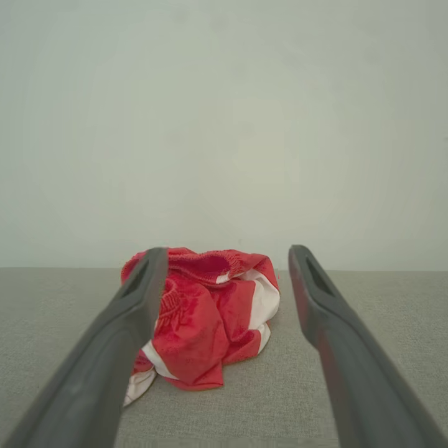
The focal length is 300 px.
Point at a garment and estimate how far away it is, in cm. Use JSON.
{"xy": [220, 297], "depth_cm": 32.6}
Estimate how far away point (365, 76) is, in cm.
54.8
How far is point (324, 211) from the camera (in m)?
0.634
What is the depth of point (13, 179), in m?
0.734
